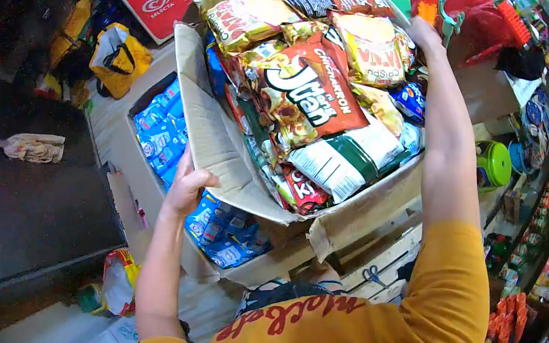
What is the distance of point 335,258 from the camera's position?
3.419 ft

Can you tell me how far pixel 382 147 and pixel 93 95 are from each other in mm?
2031

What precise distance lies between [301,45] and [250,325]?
0.384 m

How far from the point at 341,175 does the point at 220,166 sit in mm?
190

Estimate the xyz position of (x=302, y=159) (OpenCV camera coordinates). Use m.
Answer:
(0.037, -0.016, 0.303)

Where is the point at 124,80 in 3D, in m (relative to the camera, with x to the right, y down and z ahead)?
(-0.992, -0.614, 1.140)

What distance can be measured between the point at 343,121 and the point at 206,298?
1291 mm

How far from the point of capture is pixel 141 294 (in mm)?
273

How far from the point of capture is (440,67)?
24.5 centimetres

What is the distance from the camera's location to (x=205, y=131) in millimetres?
335

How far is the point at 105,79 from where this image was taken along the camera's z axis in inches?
45.50

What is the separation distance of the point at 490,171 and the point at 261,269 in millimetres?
1433

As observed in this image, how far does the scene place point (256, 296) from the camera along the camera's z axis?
0.591 metres

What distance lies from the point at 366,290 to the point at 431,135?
2.723 feet

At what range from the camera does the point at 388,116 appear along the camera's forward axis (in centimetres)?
30.3

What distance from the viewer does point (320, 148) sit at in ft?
0.954

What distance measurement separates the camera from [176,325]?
274mm

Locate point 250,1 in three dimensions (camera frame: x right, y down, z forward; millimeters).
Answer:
(-42, -265, 272)
